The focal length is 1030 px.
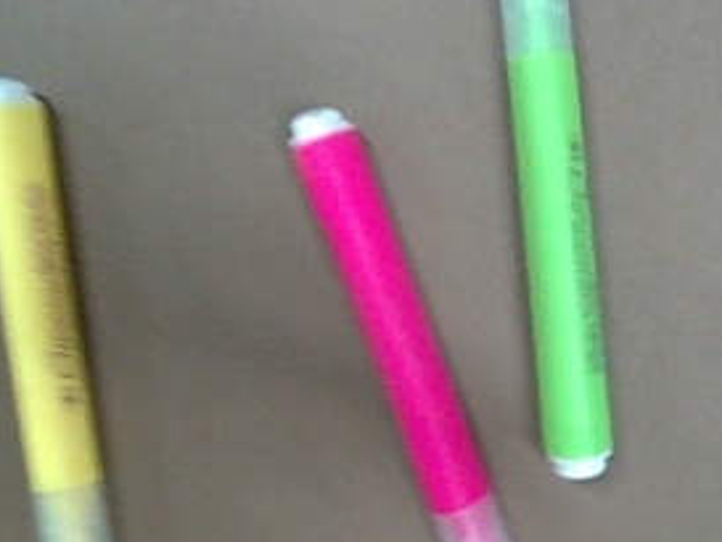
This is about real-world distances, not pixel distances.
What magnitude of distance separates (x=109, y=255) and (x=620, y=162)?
12.3 cm

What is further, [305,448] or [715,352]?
[305,448]

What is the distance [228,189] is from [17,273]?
5.2 centimetres

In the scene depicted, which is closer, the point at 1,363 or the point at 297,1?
the point at 297,1

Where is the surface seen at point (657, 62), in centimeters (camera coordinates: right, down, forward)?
(6.7, -4.7, 22.6)

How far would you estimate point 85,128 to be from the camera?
0.832ft

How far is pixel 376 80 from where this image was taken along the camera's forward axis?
0.239m

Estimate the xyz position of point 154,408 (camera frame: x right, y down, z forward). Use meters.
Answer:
(-0.049, 0.033, 0.257)

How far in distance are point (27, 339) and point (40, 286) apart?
0.50 inches

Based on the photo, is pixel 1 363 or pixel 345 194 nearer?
pixel 345 194

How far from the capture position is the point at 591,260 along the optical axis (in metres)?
0.225

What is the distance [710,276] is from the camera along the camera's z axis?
0.746 ft

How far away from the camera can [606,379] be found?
0.234 metres

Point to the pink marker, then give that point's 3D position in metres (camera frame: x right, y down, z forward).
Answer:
[403, 339], at (0.010, 0.016, 0.233)

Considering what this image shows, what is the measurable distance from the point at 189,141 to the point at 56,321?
0.173ft

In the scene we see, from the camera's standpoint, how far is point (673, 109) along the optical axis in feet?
0.741

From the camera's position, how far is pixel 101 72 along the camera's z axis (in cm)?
25.2

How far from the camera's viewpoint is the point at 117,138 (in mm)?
252
